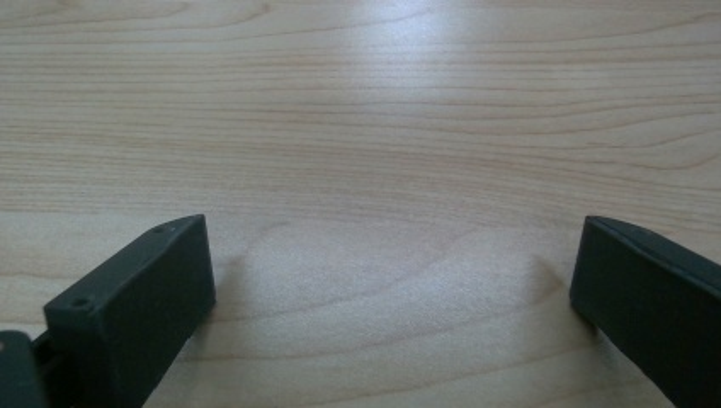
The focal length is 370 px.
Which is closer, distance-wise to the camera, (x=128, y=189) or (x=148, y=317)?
(x=148, y=317)

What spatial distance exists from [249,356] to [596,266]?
81 mm

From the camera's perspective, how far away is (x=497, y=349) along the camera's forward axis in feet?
0.295

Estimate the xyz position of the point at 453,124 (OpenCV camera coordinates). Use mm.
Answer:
(31, -26, 121)

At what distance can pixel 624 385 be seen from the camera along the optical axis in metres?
0.086

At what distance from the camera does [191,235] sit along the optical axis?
0.247 ft

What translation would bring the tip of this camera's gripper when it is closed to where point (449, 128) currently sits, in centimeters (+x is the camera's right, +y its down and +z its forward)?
(2.1, -3.1, 0.9)

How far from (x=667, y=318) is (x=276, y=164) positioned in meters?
0.099

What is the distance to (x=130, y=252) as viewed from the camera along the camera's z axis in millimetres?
66

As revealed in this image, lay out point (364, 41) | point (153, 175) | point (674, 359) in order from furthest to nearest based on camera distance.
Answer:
point (364, 41)
point (153, 175)
point (674, 359)

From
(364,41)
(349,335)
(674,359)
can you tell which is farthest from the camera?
(364,41)

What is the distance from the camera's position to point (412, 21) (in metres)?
0.145

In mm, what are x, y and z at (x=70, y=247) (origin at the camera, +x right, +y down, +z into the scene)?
(-81, 12, 102)

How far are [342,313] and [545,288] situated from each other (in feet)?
0.176

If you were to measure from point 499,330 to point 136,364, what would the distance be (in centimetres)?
7.8

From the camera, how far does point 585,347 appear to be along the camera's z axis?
9.0cm

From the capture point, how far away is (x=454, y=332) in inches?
3.62

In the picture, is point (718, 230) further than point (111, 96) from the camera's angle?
No

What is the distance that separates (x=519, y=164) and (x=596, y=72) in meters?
0.053

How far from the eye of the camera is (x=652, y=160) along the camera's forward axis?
115 millimetres

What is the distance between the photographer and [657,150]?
0.117 m

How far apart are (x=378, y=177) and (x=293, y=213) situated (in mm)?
28

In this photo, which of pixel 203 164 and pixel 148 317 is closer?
pixel 148 317

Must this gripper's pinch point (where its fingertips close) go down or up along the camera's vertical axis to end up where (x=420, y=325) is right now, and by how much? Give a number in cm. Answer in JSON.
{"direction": "down", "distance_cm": 2.4}

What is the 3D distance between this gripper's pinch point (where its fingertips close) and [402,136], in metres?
0.029

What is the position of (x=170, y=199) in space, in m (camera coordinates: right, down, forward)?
(-0.056, -0.001, 0.109)

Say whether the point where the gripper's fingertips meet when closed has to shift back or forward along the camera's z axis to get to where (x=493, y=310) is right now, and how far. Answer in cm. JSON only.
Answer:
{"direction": "back", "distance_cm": 1.8}
